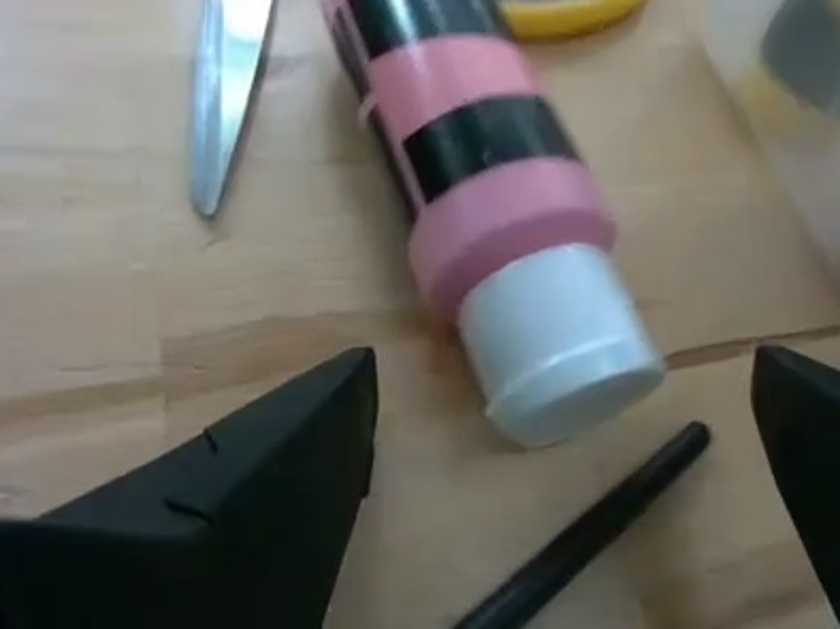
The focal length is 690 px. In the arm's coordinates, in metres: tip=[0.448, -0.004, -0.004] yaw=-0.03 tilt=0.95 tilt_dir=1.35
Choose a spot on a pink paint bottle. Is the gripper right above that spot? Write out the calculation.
Pink paint bottle: at (512, 224)
Spot straight below the gripper: (571, 373)
Gap right in the picture ~ -0.014 m
Gap up in the picture ~ 0.016 m
Picture right, in the arm's axes = (cos(yaw), sin(yaw)) = (cos(-0.03), sin(-0.03)) = (1.000, -0.030)
Picture up, in the arm's axes = (-sin(yaw), cos(yaw)) = (0.030, 1.000)
Move = gap right * picture right + gap up * picture up = -0.014 * (1.000, -0.030) + 0.016 * (0.030, 1.000) = (-0.014, 0.016) m
Target = tip + move = (0.448, -0.004) + (-0.014, 0.016) = (0.434, 0.012) m
Distance to move = sqrt((-0.014)**2 + 0.016**2) = 0.021 m
Lined up (within 0.02 m)? 0.021 >= 0.02, so no
